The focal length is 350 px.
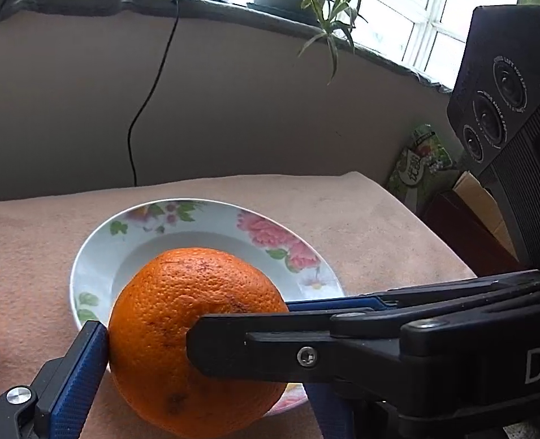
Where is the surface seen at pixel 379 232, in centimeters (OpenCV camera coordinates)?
(13.1, 1.4, 40.0)

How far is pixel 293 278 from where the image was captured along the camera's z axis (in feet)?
0.840

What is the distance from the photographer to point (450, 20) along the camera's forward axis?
162.8 centimetres

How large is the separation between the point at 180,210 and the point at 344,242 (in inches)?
6.96

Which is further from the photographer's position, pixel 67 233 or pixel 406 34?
pixel 406 34

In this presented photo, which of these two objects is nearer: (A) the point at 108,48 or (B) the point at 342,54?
(A) the point at 108,48

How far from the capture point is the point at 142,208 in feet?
0.796

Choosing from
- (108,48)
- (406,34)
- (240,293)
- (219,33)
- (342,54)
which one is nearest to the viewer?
(240,293)

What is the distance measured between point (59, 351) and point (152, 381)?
0.110 m

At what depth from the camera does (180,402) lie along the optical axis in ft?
0.314

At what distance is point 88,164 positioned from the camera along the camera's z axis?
1.328 ft

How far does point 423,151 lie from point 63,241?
32.32 inches

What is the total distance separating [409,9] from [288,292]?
1.987m

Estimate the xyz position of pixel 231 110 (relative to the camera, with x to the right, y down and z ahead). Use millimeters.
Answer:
(-53, -162, 497)

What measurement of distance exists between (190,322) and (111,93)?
1.215 ft

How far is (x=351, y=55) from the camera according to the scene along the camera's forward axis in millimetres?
575

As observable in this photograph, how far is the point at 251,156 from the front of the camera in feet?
1.875

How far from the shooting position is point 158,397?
96 millimetres

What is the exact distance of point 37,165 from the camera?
1.181 ft

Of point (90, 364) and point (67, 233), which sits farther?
point (67, 233)

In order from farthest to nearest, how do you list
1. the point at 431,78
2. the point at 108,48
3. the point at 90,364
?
the point at 431,78, the point at 108,48, the point at 90,364

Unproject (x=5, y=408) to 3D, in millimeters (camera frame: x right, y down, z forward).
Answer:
(-58, 44, 53)

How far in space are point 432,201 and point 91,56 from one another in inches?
32.47
